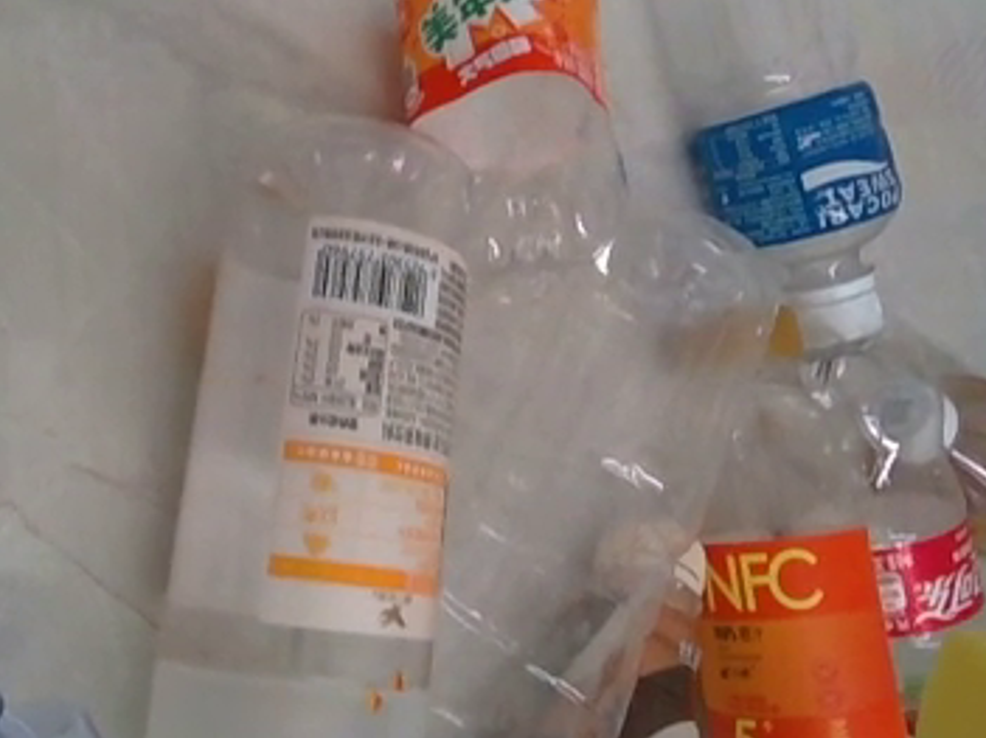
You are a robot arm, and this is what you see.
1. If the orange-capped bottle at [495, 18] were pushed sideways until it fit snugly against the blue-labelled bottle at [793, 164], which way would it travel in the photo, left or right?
right
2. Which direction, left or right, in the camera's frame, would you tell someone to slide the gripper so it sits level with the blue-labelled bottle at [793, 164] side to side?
right
